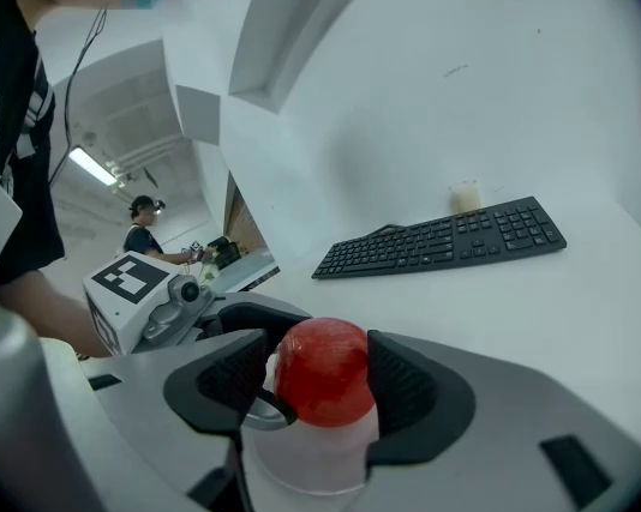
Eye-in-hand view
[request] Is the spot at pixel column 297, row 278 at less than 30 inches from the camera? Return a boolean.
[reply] true
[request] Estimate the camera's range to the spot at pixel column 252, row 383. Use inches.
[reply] 3.6
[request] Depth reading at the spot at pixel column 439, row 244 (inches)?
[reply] 10.8
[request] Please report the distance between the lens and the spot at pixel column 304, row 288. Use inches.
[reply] 17.5
